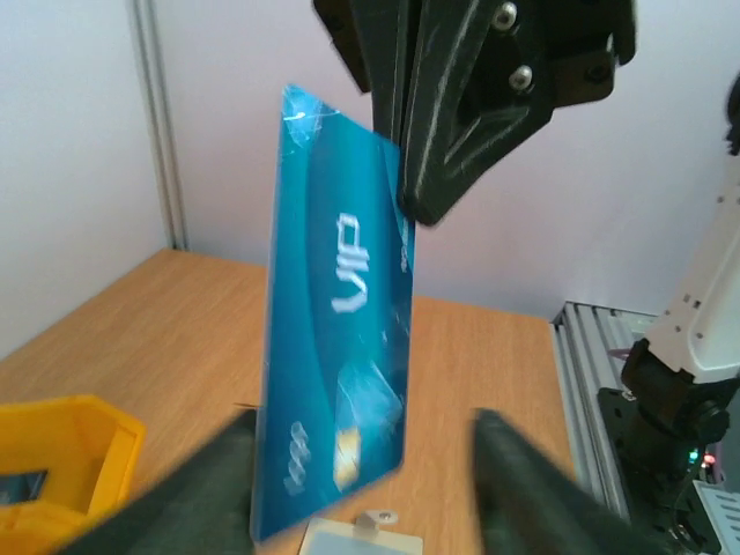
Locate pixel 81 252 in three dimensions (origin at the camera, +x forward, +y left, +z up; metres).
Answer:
(0.675, 0.429, 0.032)

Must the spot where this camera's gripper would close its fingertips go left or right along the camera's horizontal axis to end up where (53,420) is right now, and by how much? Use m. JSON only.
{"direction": "left", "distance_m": 0.296}

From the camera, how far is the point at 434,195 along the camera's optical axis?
0.121 meters

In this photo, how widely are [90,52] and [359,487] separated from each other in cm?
74.5

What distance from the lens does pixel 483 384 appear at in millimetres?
587

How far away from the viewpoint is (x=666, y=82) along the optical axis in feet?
1.940

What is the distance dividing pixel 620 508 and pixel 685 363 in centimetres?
39.5

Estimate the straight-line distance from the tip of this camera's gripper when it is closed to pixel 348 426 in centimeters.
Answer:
0.6

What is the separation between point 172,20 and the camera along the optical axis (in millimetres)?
691

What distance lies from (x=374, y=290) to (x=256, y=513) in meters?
0.052

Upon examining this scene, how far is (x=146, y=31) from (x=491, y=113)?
2.415 feet

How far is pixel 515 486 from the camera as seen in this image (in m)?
0.070

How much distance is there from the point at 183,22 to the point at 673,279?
0.870m

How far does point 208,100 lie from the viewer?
740 mm

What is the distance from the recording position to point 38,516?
62 millimetres

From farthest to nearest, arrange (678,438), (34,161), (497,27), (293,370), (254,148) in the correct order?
1. (254,148)
2. (34,161)
3. (678,438)
4. (497,27)
5. (293,370)

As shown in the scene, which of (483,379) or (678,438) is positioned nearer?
(678,438)

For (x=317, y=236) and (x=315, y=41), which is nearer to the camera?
(x=317, y=236)

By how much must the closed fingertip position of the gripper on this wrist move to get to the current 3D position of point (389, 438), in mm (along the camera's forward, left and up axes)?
(18, -5, -8)

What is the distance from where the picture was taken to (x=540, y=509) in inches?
2.49

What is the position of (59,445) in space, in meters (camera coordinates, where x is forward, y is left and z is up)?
(0.439, 0.301, -0.168)

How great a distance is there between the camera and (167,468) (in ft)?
1.482

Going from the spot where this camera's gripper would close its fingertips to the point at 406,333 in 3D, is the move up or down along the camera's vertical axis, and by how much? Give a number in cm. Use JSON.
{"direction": "up", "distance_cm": 1.8}

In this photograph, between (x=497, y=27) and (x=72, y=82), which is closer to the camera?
(x=497, y=27)

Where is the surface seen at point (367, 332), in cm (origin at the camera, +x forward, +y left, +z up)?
(10.6, 0.0, -1.4)

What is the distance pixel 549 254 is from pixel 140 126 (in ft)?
2.326

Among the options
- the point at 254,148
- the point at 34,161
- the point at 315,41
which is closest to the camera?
the point at 34,161
